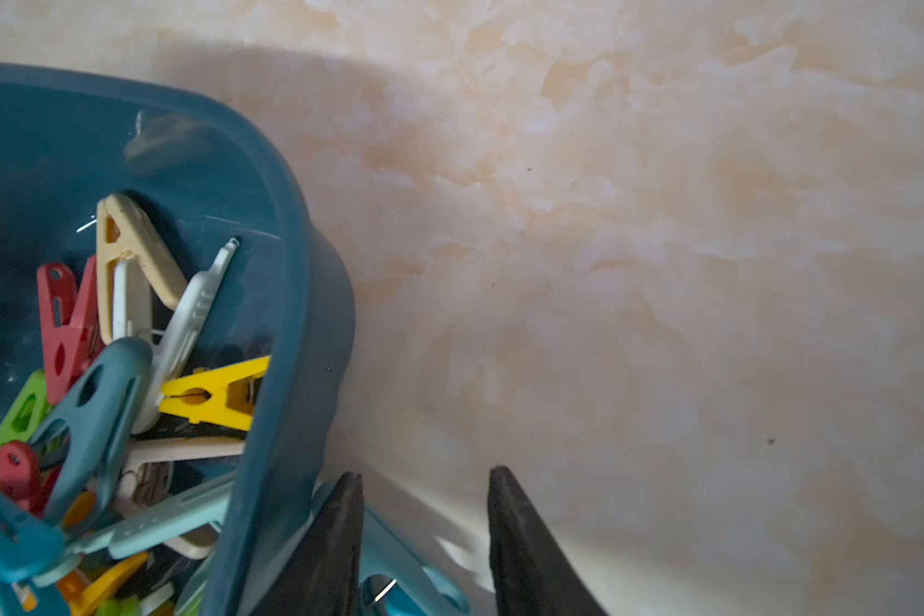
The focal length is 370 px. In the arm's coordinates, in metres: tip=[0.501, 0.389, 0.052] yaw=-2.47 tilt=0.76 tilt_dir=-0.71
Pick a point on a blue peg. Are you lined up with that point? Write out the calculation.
Blue peg: at (414, 580)
Where the gripper would land if lowered vertically: (447, 473)
Gap right in the picture ≈ -0.009 m
Gap up in the picture ≈ -0.025 m
Picture right, in the arm's axes = (cos(yaw), sin(yaw)) = (cos(-2.47), sin(-2.47)) = (-0.783, -0.622)
Picture up, in the arm's axes = (-sin(yaw), cos(yaw)) = (0.622, -0.783)
Move = gap right × picture right + gap up × picture up = -0.009 × (-0.783, -0.622) + (-0.025) × (0.622, -0.783) = (-0.009, 0.025) m
Target = tip + move = (0.501, 0.389) + (-0.009, 0.025) = (0.492, 0.414) m
Length of the move = √((-0.009)² + 0.025²) = 0.027 m
Lined up (within 0.02 m)? 0.027 ≥ 0.02, so no
